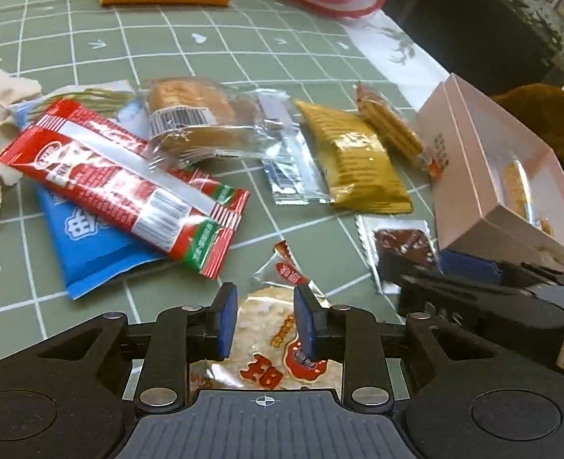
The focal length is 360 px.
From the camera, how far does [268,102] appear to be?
0.910ft

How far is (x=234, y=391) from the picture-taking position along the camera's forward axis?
0.065m

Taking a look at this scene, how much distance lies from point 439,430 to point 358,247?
0.200m

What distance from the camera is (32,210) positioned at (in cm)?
17.2

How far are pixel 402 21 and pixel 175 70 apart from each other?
239.8 cm

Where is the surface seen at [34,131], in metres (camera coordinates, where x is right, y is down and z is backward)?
(-0.143, -0.055, -0.167)

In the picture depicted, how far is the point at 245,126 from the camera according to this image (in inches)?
7.99

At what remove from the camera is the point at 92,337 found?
8.1 cm

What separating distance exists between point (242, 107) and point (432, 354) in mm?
189

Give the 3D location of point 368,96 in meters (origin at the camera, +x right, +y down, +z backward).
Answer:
(0.075, -0.112, -0.286)

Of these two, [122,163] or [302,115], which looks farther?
[302,115]

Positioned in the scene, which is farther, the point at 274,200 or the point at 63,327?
the point at 274,200

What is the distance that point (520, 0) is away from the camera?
4.760 ft

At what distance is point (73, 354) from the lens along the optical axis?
0.074 metres

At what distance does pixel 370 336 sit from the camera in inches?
3.44

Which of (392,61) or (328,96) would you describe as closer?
(328,96)

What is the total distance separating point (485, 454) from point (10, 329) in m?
0.193
